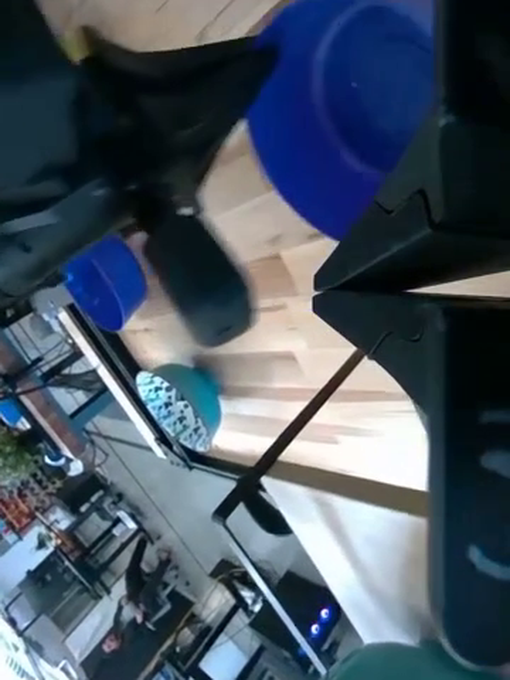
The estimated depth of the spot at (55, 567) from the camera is 4.58 m.
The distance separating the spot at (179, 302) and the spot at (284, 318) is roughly 0.23 m.
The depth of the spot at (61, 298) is 0.68 m.
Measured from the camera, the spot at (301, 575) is 3.38 m away.
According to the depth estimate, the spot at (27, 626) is 4.37 m from the camera.
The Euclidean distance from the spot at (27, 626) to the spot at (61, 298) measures 4.98 m.
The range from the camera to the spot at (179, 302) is 0.17 m.
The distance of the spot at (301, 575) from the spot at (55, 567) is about 2.65 m.
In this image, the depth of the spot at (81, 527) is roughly 4.77 m.
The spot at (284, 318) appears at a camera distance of 0.40 m.
